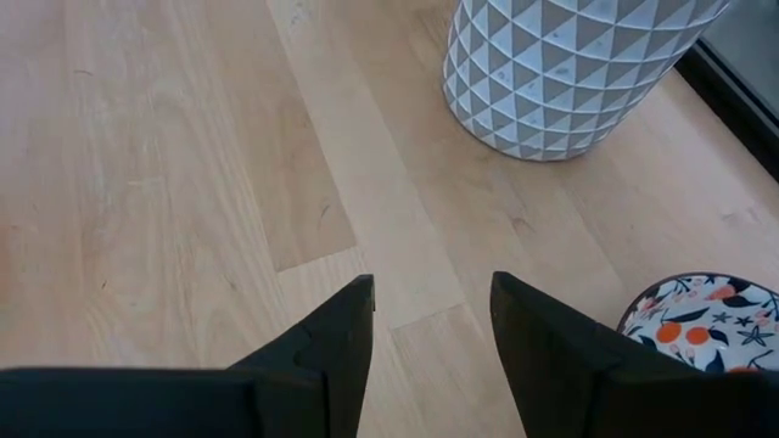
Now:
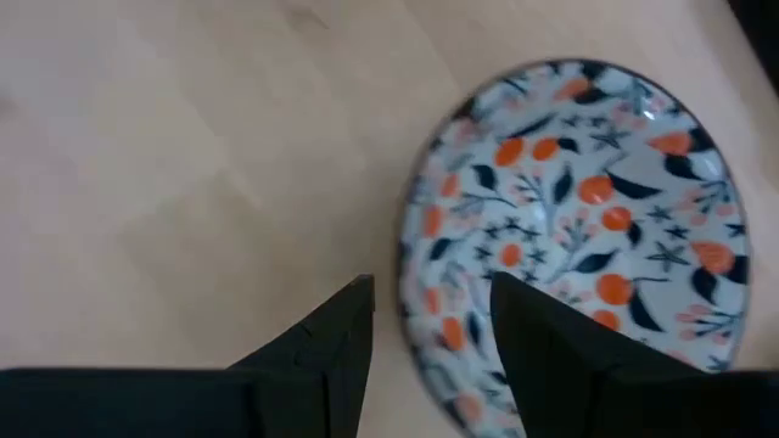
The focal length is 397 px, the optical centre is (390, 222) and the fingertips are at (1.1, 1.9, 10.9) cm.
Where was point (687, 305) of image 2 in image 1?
out of view
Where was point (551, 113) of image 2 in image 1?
[704, 308]
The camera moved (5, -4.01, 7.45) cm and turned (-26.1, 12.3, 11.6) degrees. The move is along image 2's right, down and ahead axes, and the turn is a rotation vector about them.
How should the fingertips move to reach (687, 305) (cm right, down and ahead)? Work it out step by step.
Same point in image 1: out of view, so can't triangulate
Depth by eye ~ 13.8 cm
Right of the camera = (x - centre x) * depth / focal length = (687 - 390) * 13.8 / 397 = 10.3 cm
Down from the camera = (y - centre y) * depth / focal length = (305 - 222) * 13.8 / 397 = 2.9 cm
Offset = (right, down, depth) - fingertips = (10.3, 2.9, 13.8) - (1.1, 1.9, 10.9) = (9.2, 1.0, 2.9) cm
Is that point where the fingertips would close? no
